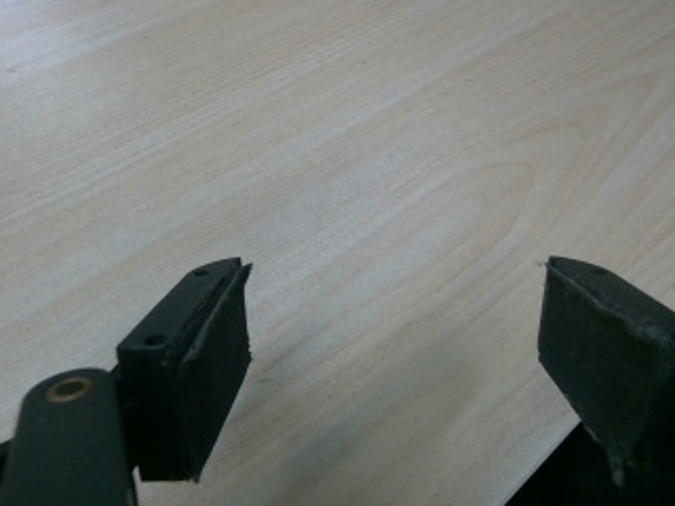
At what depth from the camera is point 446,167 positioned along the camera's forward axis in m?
0.152

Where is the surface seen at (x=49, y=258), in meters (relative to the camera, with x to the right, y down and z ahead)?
(-0.079, 0.001, 0.129)

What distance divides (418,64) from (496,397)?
123 mm

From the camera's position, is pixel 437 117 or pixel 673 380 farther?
pixel 437 117

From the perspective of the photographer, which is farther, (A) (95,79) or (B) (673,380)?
(A) (95,79)

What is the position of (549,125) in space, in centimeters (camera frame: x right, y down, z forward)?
(7.8, -4.7, 16.3)

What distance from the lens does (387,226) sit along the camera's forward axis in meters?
0.140

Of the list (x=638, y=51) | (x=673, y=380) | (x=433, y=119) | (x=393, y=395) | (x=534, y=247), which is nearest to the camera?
(x=673, y=380)

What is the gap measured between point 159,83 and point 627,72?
18.0cm

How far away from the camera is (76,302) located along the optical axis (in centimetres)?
12.4

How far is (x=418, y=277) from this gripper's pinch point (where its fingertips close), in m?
0.022

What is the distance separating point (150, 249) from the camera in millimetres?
132

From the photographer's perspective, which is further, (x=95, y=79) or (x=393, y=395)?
(x=95, y=79)

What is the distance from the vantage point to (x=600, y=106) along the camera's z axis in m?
0.170

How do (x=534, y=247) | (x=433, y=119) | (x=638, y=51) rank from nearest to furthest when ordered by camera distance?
(x=534, y=247) < (x=433, y=119) < (x=638, y=51)

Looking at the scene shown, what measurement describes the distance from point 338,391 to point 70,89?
0.133m

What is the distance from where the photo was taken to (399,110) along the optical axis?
162 millimetres

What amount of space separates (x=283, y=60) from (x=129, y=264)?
9.2 cm

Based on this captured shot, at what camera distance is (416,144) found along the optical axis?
0.155 metres

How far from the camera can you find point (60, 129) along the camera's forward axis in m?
0.148

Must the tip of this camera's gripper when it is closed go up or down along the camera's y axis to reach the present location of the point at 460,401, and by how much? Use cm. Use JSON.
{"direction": "down", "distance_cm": 3.1}

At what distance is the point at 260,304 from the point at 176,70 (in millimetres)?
93

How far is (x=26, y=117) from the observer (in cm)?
15.0

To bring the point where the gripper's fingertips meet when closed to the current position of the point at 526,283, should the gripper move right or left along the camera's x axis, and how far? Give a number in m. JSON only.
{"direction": "right", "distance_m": 0.042}

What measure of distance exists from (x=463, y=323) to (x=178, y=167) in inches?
3.87

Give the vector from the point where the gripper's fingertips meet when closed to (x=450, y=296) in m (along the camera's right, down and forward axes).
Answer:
(0.018, 0.005, 0.018)

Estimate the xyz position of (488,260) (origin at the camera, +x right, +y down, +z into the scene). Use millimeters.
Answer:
(46, 2, 137)
